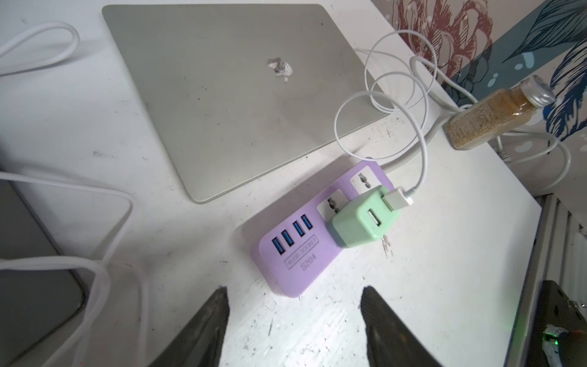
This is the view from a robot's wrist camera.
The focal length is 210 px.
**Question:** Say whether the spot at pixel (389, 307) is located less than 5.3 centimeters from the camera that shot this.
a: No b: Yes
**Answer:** a

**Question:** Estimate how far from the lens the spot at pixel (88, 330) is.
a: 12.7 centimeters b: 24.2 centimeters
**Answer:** a

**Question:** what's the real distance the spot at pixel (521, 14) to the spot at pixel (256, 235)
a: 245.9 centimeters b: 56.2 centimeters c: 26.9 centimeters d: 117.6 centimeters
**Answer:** b

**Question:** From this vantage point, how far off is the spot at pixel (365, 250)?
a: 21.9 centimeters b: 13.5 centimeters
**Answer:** a

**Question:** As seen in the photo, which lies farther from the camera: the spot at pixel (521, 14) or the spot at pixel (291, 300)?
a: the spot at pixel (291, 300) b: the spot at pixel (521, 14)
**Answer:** b

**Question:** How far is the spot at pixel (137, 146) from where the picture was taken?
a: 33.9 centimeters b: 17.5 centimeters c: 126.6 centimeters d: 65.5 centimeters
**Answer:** b

